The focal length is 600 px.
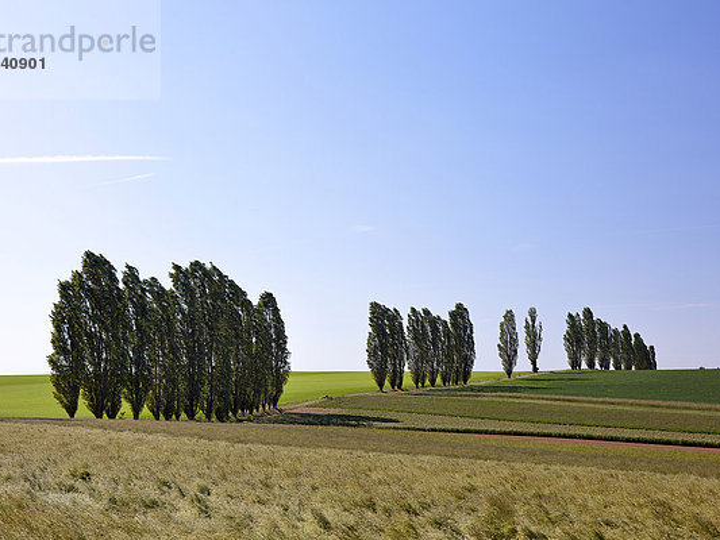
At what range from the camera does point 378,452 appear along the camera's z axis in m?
26.4

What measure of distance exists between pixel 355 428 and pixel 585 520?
37.6 meters

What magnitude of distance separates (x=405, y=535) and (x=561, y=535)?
3.10 meters

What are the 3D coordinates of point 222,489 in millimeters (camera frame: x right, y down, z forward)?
(-3515, 5602, 15213)

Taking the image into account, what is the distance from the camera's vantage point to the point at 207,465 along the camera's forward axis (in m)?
19.0

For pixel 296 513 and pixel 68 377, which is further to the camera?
pixel 68 377

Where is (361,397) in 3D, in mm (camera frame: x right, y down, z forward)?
(175, 16912, 78870)

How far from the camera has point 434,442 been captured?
34858mm

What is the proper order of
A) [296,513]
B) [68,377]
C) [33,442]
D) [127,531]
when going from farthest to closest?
1. [68,377]
2. [33,442]
3. [296,513]
4. [127,531]

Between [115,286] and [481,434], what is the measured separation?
36489 millimetres

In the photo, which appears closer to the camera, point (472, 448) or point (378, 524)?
point (378, 524)

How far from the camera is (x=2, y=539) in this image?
9792 millimetres

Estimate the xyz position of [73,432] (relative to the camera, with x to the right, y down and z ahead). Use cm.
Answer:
(-1375, 782, 2867)

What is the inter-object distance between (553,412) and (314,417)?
2377 centimetres

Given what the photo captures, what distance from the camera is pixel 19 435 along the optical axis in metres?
26.5

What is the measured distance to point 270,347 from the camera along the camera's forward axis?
246 ft

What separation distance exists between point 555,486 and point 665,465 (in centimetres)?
1377

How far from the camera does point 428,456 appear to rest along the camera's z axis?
24.7 m

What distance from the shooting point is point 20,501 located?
1256 centimetres

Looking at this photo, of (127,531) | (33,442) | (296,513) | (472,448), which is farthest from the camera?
(472,448)

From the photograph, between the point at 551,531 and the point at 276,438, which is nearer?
the point at 551,531

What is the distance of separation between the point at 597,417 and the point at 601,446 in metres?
16.0

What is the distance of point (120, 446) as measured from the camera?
76.6 feet
